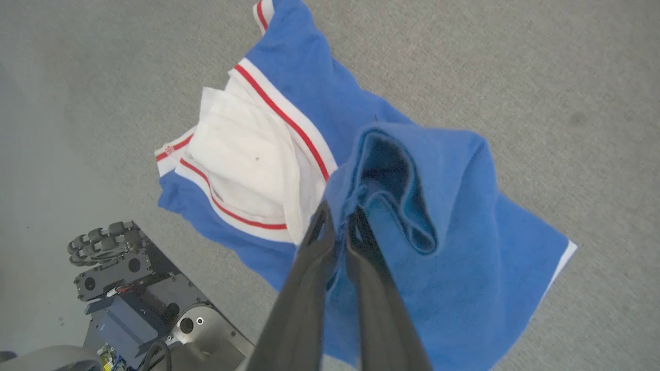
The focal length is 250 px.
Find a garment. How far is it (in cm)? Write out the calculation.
Pixel: (294, 133)
Endpoints: (209, 88), (529, 318)
Size in the image = √((529 - 209)² + (318 - 88)²) = 394 px
Physical size ≈ 27.0 cm
Distance = focal length · physical size / size in the image = 250 · 27.0 / 394 = 17.1 cm
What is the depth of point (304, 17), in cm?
18.7
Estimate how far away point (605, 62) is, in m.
0.183
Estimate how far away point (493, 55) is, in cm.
19.1
